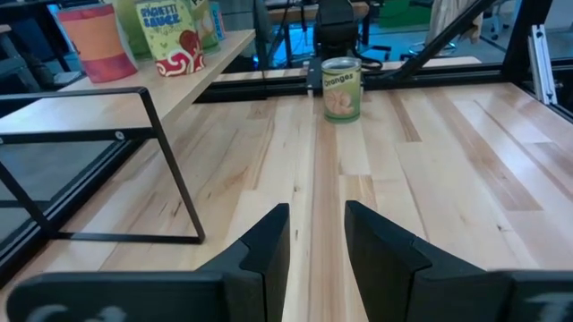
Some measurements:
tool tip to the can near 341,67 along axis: 41.0 cm
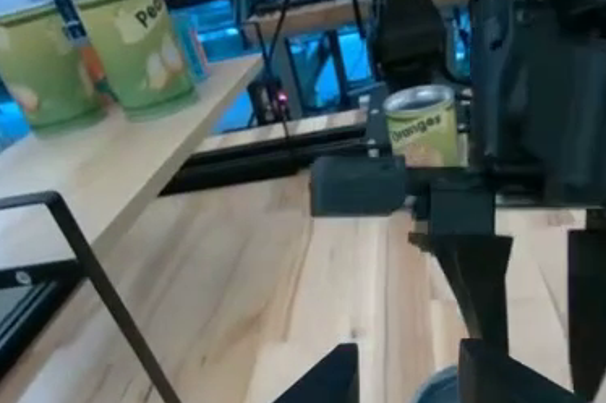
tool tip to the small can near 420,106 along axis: 40.6 cm
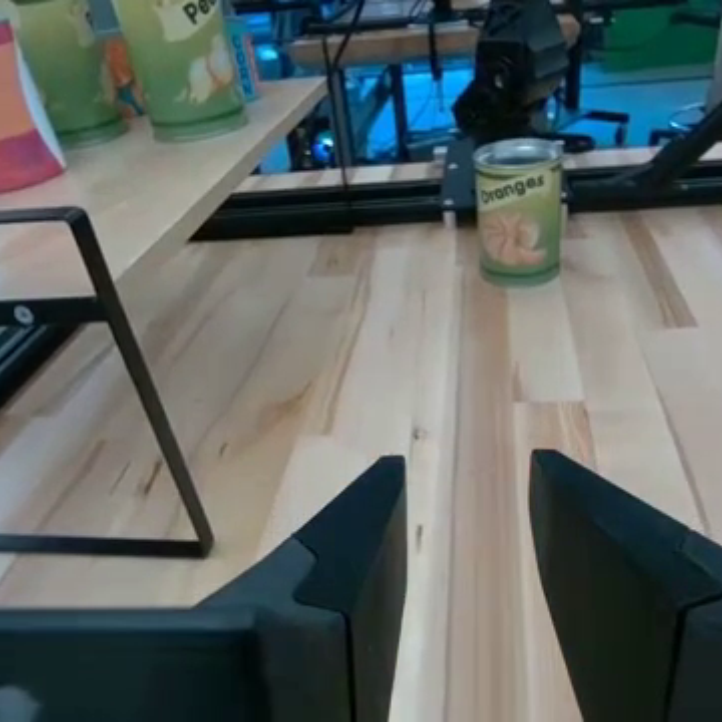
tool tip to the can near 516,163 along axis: 41.1 cm
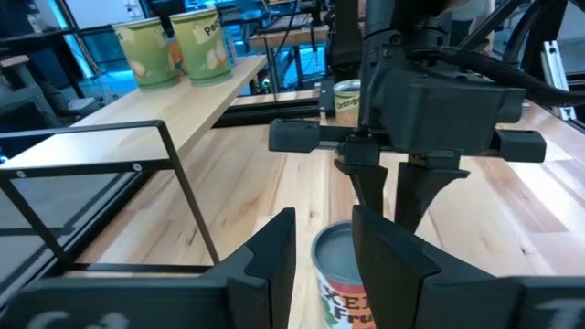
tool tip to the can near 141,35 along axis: 36.6 cm
